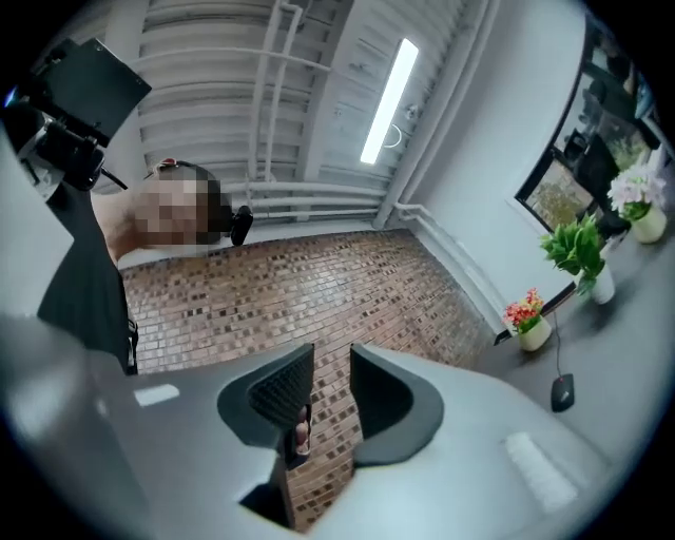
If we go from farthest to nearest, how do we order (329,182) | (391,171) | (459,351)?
(391,171), (329,182), (459,351)

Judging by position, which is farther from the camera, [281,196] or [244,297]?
[281,196]

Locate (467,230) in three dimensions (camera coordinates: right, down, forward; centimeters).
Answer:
(185.2, -53.0, 185.6)

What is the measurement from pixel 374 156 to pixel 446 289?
1.897 meters

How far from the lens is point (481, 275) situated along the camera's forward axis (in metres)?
1.656

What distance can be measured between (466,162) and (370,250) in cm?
190.5

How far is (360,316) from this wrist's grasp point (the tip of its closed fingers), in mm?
1299

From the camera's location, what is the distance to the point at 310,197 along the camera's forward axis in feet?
5.258

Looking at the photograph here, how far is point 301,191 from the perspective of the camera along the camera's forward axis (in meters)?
1.655

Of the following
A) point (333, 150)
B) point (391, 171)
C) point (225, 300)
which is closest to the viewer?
point (225, 300)

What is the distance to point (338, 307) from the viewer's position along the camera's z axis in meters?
1.334

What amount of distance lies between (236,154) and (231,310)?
1483 millimetres

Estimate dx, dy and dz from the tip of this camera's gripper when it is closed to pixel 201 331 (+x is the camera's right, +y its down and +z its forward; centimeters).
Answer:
(-93.0, 39.1, 75.8)

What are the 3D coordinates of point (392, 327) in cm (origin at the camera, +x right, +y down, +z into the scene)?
(50.5, 54.1, 134.8)

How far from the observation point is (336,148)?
65.91 inches

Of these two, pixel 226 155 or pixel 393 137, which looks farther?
pixel 393 137

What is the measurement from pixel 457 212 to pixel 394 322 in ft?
6.133

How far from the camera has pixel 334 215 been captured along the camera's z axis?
2.193 metres

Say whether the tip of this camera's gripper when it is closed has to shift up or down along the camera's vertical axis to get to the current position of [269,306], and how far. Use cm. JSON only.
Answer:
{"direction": "down", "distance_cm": 24.6}

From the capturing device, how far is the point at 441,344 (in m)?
1.358

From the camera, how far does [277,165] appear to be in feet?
5.045

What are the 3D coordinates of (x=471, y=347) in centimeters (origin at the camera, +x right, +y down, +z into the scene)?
(158.5, 93.9, 142.3)

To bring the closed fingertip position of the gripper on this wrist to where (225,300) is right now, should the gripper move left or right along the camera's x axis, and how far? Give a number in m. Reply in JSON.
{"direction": "left", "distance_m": 0.855}

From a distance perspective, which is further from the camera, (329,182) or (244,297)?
(329,182)

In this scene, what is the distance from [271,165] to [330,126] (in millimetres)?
791

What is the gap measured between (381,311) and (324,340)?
605 mm

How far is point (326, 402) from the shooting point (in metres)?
0.839
